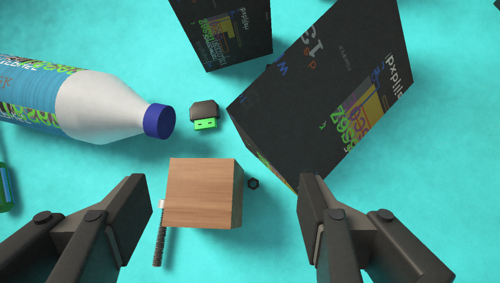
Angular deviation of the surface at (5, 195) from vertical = 37 degrees
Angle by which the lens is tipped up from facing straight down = 18 degrees
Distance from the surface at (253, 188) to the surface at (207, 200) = 53 millimeters
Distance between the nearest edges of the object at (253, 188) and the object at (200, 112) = 59 millimeters
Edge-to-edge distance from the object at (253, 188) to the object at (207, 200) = 4 millimeters
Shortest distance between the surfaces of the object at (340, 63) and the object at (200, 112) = 34 millimeters
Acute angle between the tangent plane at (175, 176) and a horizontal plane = 0 degrees
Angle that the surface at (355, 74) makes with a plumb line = 38 degrees
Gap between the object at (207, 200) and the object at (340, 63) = 16 millimeters
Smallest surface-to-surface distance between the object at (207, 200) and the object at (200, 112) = 37 millimeters
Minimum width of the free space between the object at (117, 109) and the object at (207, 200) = 27 millimeters
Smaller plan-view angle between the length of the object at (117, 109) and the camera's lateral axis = 15 degrees
